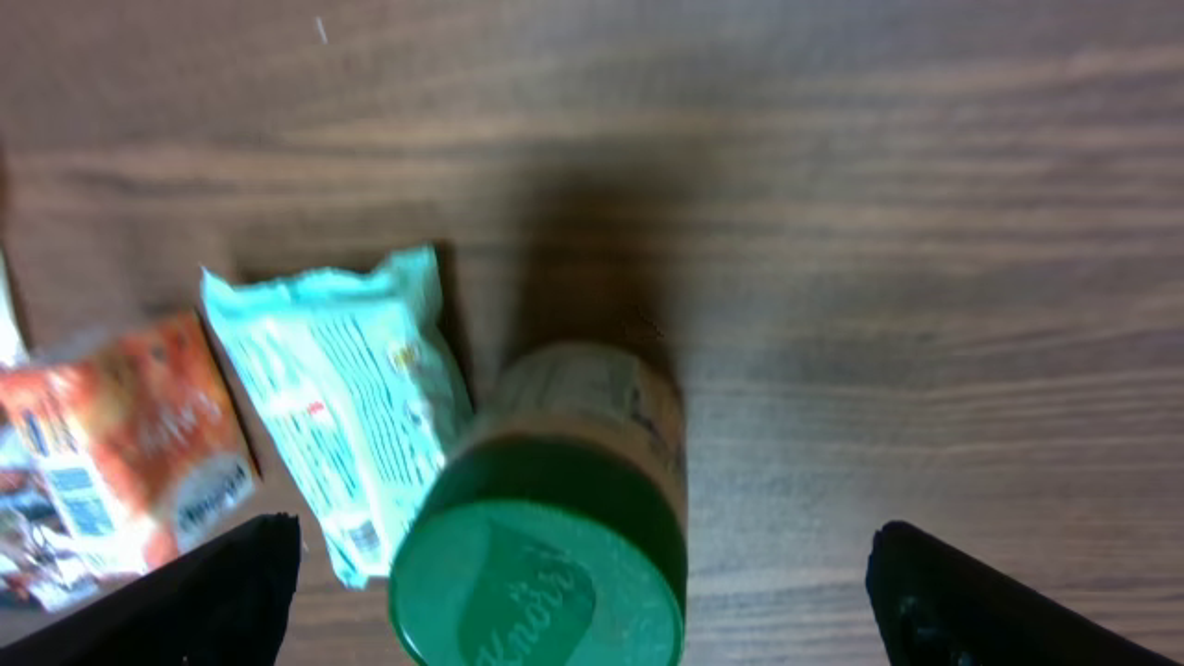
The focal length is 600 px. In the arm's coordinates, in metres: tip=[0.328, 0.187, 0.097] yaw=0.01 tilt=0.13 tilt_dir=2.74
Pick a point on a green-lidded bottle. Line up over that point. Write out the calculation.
Green-lidded bottle: at (541, 567)
Going straight down, the gripper lands at: (628, 325)
Gap right in the image ≈ -0.010 m
Gap up in the image ≈ -0.020 m
Image right, in the arm's axes = (cos(yaw), sin(yaw)) = (cos(0.01), sin(0.01)) = (1.000, 0.010)
Image up, in the arm's axes = (-sin(yaw), cos(yaw)) = (-0.010, 1.000)
Move = gap right × image right + gap up × image up = -0.010 × (1.000, 0.010) + (-0.020) × (-0.010, 1.000) = (-0.010, -0.020) m
New position = tip + move = (0.328, 0.187) + (-0.010, -0.020) = (0.318, 0.167) m
Length of the move = √((-0.010)² + (-0.020)²) = 0.022 m
Lined up to begin with (within 0.02 m)? 0.022 ≥ 0.02, so no
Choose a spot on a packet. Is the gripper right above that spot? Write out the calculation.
Packet: at (330, 339)
Going straight down, the gripper lands at: (628, 325)
Gap right in the image ≈ -0.085 m
Gap up in the image ≈ 0.001 m
Image right, in the arm's axes = (cos(yaw), sin(yaw)) = (cos(0.01), sin(0.01)) = (1.000, 0.010)
Image up, in the arm's axes = (-sin(yaw), cos(yaw)) = (-0.010, 1.000)
Move = gap right × image right + gap up × image up = -0.085 × (1.000, 0.010) + 0.001 × (-0.010, 1.000) = (-0.085, 0.000) m
New position = tip + move = (0.328, 0.187) + (-0.085, 0.000) = (0.243, 0.187) m
Length of the move = √((-0.085)² + 0.000²) = 0.085 m
Lined up (within 0.02 m)? 0.085 ≥ 0.02, so no
